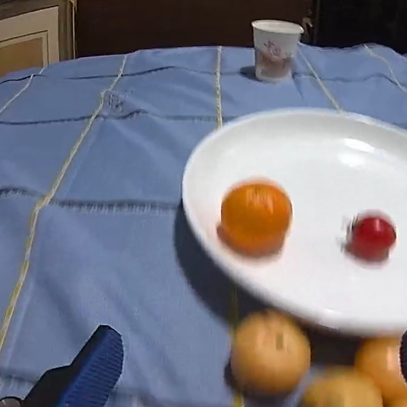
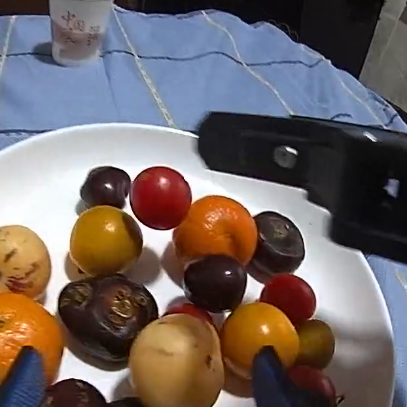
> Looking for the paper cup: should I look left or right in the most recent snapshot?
left
